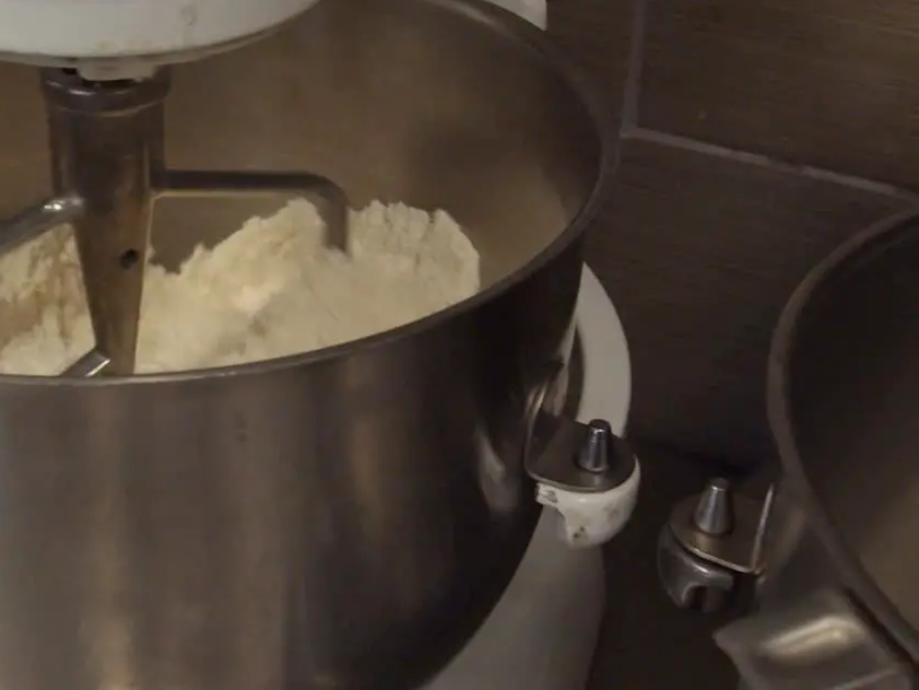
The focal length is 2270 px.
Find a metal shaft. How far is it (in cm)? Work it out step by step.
Location: (108, 193)
Endpoints: (103, 83), (122, 372)
Size in pixels = √((122 - 103)² + (372 - 83)²) = 290 px
Real size ≈ 11.1 cm
Distance = focal length × real size / size in pixels = 2270 × 11.1 / 290 = 86.9 cm
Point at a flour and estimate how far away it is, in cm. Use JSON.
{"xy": [190, 301], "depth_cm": 110.2}
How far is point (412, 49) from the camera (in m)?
0.98
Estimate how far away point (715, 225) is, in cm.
110.7
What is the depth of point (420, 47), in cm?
97.7
